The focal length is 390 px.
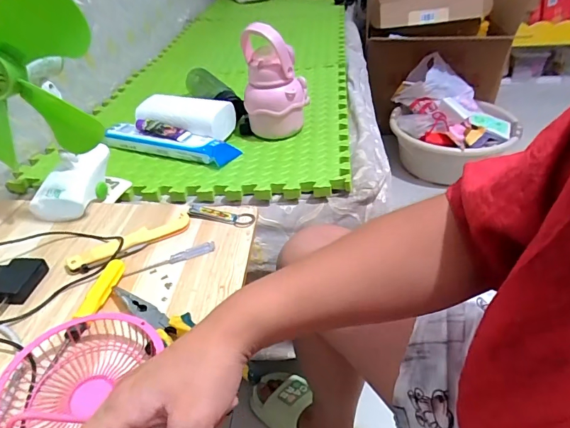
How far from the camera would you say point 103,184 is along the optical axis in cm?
62.4

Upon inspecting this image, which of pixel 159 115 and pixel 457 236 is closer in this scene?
pixel 457 236

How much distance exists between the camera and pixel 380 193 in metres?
0.651

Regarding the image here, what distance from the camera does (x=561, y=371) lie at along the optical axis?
0.766 ft

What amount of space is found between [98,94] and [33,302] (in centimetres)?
72.5

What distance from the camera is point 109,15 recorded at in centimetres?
115.7

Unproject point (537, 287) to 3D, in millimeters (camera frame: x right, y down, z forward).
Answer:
(149, 43, 233)

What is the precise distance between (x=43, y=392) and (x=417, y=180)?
132.8cm

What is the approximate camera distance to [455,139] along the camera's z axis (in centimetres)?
127.0

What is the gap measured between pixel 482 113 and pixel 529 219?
1.304m

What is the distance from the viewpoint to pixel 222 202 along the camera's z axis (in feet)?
2.158

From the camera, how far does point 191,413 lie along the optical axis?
224mm

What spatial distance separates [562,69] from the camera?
1.995m

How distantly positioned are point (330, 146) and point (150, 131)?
349 mm

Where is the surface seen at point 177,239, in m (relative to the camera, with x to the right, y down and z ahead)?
(-0.139, 0.033, 0.509)

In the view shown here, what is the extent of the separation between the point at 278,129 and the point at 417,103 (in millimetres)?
841

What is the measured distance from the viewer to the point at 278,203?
0.644 m

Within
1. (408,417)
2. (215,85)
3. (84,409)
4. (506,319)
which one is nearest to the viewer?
(506,319)

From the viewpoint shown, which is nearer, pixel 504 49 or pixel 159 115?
pixel 159 115

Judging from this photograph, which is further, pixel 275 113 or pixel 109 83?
pixel 109 83

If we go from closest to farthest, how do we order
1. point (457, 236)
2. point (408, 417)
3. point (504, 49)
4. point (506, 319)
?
1. point (506, 319)
2. point (457, 236)
3. point (408, 417)
4. point (504, 49)

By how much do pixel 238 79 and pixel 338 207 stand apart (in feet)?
2.180

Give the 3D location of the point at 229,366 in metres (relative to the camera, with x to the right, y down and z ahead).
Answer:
(-0.034, 0.094, 0.243)
